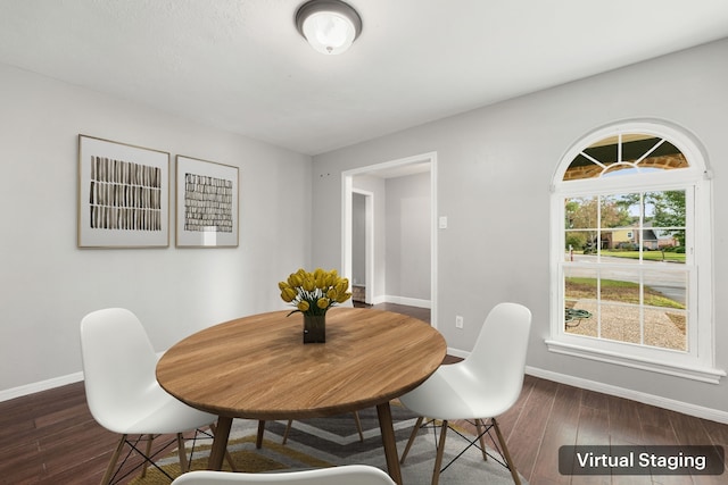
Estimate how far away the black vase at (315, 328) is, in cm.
143.2
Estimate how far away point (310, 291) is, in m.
1.442
